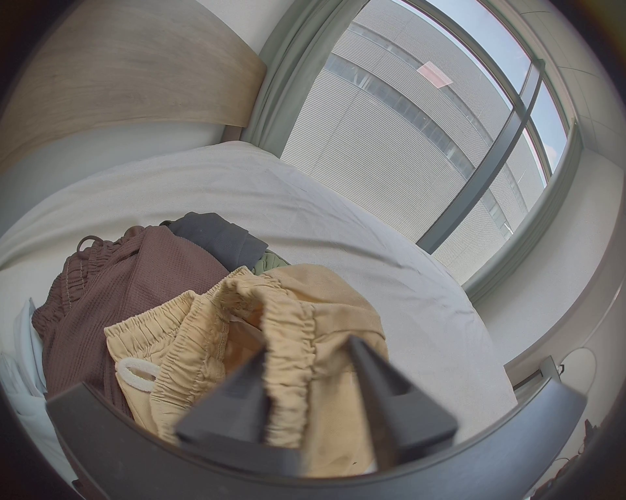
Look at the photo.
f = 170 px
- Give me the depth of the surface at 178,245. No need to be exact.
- 15 centimetres
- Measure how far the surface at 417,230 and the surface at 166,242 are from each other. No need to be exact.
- 156 centimetres
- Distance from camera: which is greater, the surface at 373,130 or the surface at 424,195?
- the surface at 424,195
